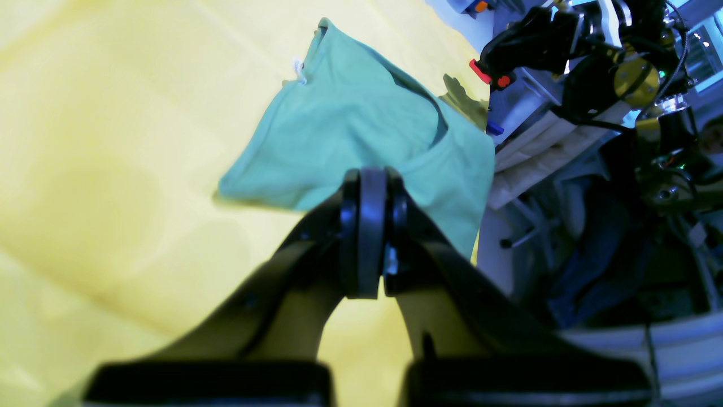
Q: I want to know how far the spot at pixel 143,276 is from the camera. Report lengths in cm. A rough figure will do.
A: Roughly 15 cm.
Q: I want to know how far the spot at pixel 69,68 is from the camera. Report lengths in cm. A rough figure will do.
A: Roughly 16 cm.
Q: I want to know how far the spot at pixel 161,248 is from the camera. Report lengths in cm. A rough figure will do.
A: Roughly 16 cm.
Q: I want to know how far the spot at pixel 327,118 is from the camera. Report lengths in cm. A rough figure will do.
A: Roughly 26 cm.
Q: I want to know how far the spot at pixel 146,185 is from the camera. Report lengths in cm. A rough figure will do.
A: Roughly 17 cm.
